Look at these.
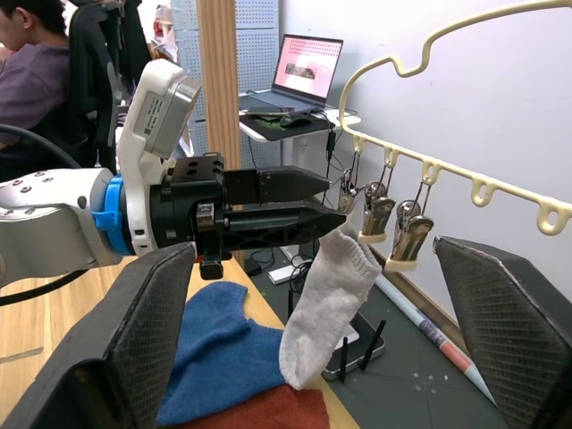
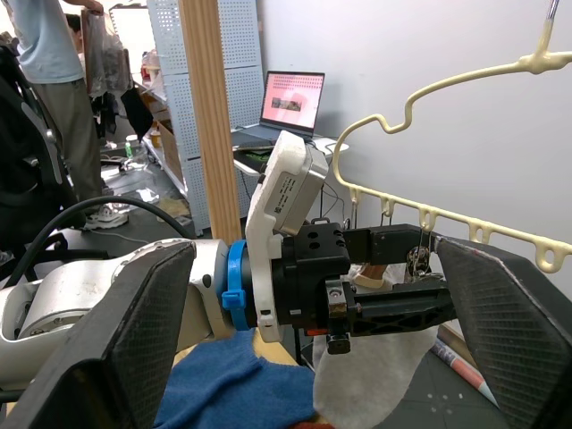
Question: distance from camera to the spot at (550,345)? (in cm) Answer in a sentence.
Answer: The depth is 6.2 centimeters.

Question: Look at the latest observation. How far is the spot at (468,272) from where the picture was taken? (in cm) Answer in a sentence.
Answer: The depth is 8.9 centimeters.

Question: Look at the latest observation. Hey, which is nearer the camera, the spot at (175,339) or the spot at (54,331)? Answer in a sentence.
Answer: The nearer one is the spot at (175,339).

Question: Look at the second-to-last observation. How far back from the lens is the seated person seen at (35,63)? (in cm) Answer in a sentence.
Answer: It's about 95.2 centimeters away.

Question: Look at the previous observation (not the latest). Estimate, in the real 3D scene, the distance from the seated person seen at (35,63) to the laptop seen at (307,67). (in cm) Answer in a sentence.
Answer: I'd say 84.3 centimeters.

